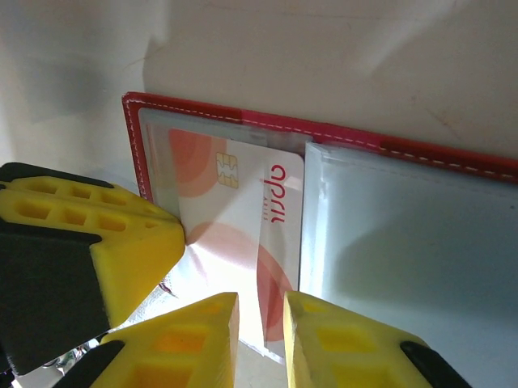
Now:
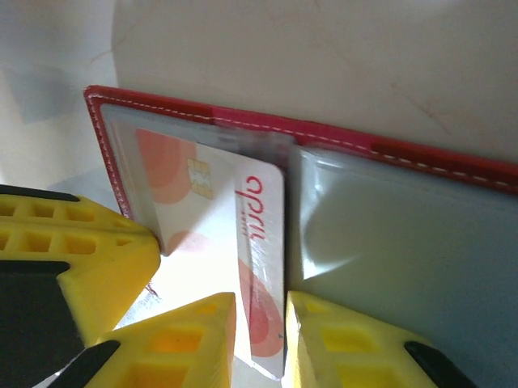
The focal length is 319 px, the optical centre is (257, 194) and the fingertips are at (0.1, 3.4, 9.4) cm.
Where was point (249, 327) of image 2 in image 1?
[262, 313]
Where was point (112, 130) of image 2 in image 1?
[146, 131]
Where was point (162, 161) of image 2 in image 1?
[193, 158]
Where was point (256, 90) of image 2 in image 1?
[283, 96]
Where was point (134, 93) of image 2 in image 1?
[170, 98]
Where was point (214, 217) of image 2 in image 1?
[238, 205]
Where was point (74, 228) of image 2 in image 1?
[107, 209]
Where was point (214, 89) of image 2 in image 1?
[245, 95]
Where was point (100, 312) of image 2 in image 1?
[126, 287]
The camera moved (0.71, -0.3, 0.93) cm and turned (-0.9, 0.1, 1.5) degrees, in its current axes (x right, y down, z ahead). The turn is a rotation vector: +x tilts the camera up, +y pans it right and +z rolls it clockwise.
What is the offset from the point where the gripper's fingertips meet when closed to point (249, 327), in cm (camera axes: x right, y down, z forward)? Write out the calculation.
Match in image 1: (262, 313)
Lens distortion: small
With the camera's turn undone = (262, 313) rotated by (0.9, -0.1, -1.5) degrees = (264, 307)
Shift in y = 307 - 327 = -20 px
Pixels from centre = 307 - 194 = 113 px
Depth = (focal length · move down - pixels from centre · move ahead) / shift = (319 · (-0.3) - 113 · 0.93) / (-20) = (-95.7 - 105.09) / (-20) = -200.79 / (-20) = 10.0 cm
Right of the camera = (x - centre x) · depth / focal length = (249 - 257) · 10.0 / 319 = -0.3 cm
Down from the camera = (y - centre y) · depth / focal length = (327 - 194) · 10.0 / 319 = 4.2 cm
From the fingertips = (right, down, depth) - fingertips = (-0.3, 4.2, 10.0) - (0.1, 3.4, 9.4) = (-0.4, 0.8, 0.6) cm
Between the fingers? maybe
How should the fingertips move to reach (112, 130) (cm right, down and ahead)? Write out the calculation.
Match in image 1: (146, 131)
Lens distortion: small
With the camera's turn undone = (146, 131) rotated by (0.9, -0.1, -1.5) degrees = (143, 129)
Shift in x = 143 - 112 = 31 px
Pixels from centre = 143 - 257 = -114 px
Depth = (focal length · move right - pixels from centre · move ahead) / shift = (319 · 0.71 - (-114) · 0.93) / 31 = (226.49 - (-106.02)) / 31 = 332.51 / 31 = 10.7 cm
Right of the camera = (x - centre x) · depth / focal length = (112 - 257) · 10.7 / 319 = -4.9 cm
Down from the camera = (y - centre y) · depth / focal length = (130 - 194) · 10.7 / 319 = -2.1 cm
From the fingertips = (right, down, depth) - fingertips = (-4.9, -2.1, 10.7) - (0.1, 3.4, 9.4) = (-5.0, -5.5, 1.3) cm
Between the fingers? no
